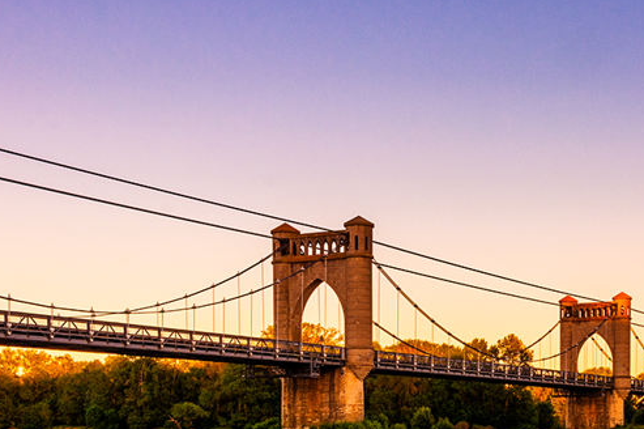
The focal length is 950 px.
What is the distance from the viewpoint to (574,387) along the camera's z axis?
232 ft

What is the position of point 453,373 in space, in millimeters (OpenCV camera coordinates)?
(8352, 10110, 59372)

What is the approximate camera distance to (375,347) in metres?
56.1

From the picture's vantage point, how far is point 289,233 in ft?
195

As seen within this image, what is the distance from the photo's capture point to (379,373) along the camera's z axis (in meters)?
56.3

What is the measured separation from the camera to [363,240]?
5648 cm

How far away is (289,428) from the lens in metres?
52.7

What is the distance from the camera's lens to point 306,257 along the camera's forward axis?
58719 millimetres

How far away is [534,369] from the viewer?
69875mm

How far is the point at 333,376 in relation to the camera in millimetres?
52789
